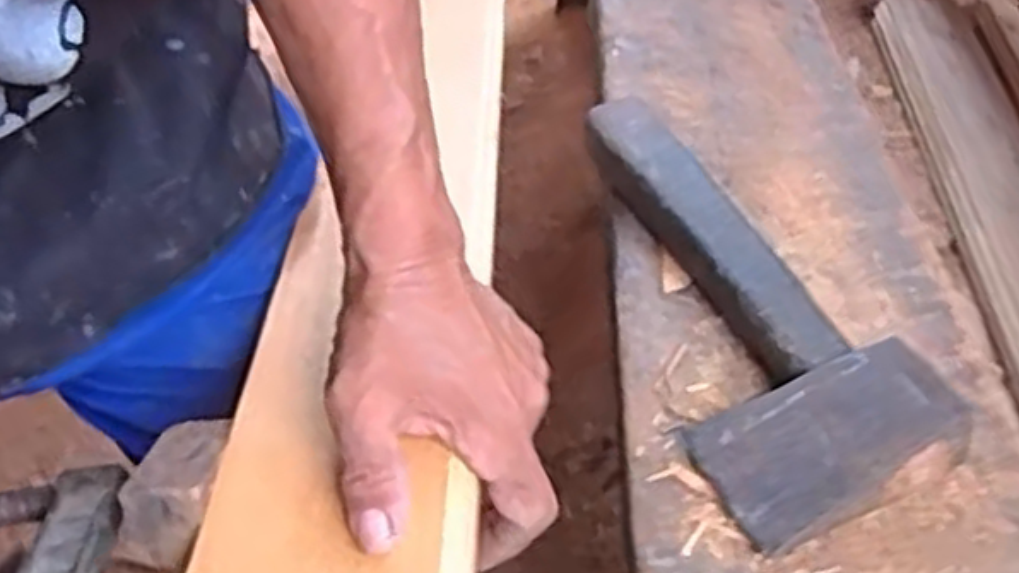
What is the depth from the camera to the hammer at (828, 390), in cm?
57.4
